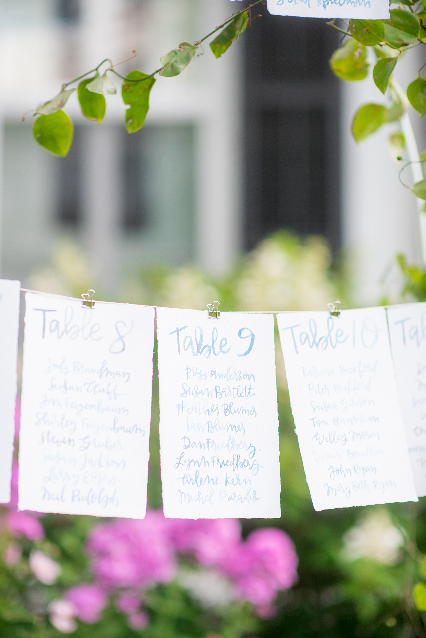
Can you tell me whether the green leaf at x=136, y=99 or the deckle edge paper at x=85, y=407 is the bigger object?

the deckle edge paper

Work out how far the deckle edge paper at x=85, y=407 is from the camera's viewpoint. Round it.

approx. 83 centimeters

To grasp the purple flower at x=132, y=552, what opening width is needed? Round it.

approx. 12 centimeters

